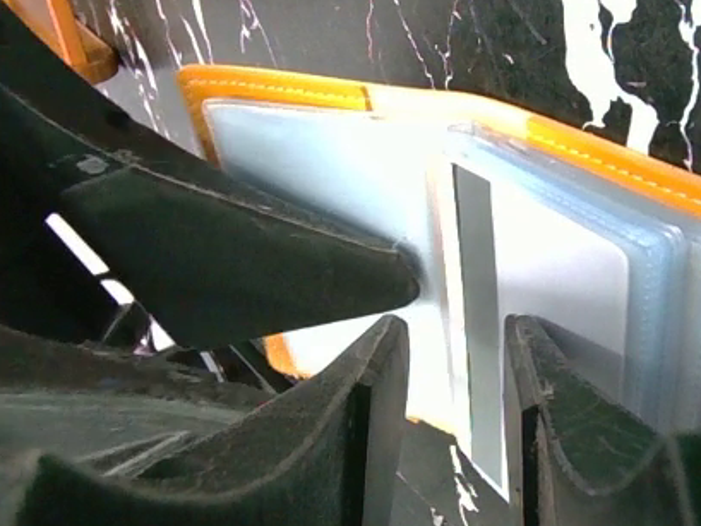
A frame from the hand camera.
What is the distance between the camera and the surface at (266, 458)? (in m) About 0.081 m.
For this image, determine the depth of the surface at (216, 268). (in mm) About 193 mm.
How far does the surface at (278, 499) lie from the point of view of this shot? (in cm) About 7.2 cm.
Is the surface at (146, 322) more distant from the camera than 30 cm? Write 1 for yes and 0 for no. 0
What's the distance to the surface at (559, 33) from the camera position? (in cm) About 12.4 cm.
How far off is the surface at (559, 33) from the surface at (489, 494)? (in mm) About 150 mm.
